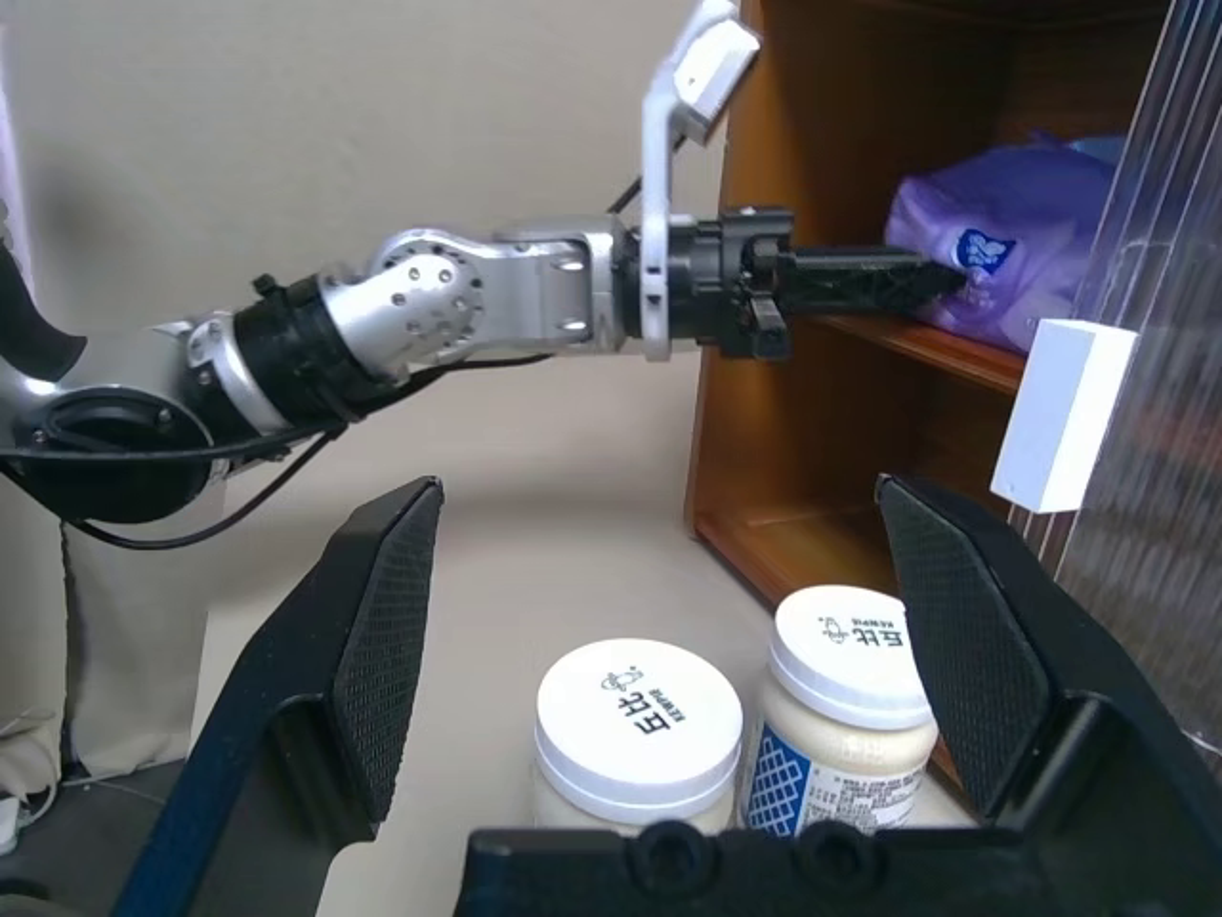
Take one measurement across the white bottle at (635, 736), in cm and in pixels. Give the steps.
Physical size ≈ 4.9 cm
Endpoints: (537, 732), (739, 742)
Size in pixels = √((739 - 537)² + (742 - 732)²) = 202 px
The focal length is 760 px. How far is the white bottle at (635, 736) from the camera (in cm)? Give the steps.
Depth = focal length × physical size / size in pixels = 760 × 4.9 / 202 = 18.4 cm
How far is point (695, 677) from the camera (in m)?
0.20
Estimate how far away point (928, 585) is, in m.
0.09
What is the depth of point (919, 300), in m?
0.31
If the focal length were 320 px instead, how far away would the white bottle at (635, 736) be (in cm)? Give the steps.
Depth = focal length × physical size / size in pixels = 320 × 4.9 / 202 = 7.8 cm
